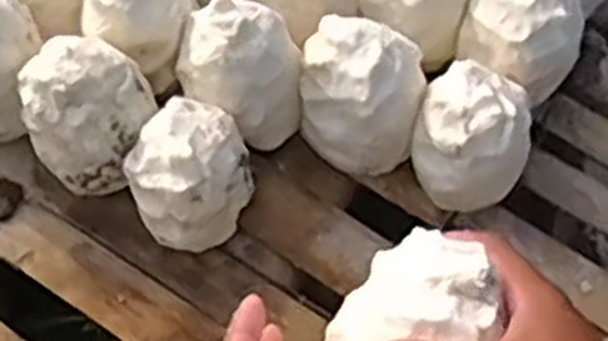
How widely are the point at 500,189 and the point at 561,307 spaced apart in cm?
21.3

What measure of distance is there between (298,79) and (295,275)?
0.141 metres

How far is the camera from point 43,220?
0.678 metres

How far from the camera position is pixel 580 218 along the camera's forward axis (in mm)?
740

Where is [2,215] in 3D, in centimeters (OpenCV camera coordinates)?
(-21.3, 3.2, 67.3)

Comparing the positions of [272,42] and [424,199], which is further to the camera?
[424,199]

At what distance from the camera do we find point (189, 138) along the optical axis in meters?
0.597

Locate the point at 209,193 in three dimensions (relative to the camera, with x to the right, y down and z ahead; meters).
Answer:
(-0.059, 0.014, 0.608)

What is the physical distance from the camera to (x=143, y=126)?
2.047 feet

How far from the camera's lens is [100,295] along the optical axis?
0.659 m

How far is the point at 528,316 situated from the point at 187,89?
28.9 centimetres

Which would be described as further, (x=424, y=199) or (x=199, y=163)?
(x=424, y=199)

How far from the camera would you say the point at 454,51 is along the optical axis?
0.707m

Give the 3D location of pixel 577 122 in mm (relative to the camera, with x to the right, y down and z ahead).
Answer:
(212, -38, 766)

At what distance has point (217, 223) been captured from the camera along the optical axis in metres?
0.634

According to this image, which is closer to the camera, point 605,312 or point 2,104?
point 2,104

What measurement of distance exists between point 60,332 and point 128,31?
9.59 inches

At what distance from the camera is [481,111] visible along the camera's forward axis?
638 mm

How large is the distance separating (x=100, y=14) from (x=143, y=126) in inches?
3.28

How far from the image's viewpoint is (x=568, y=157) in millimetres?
754

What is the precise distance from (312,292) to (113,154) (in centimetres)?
17.6
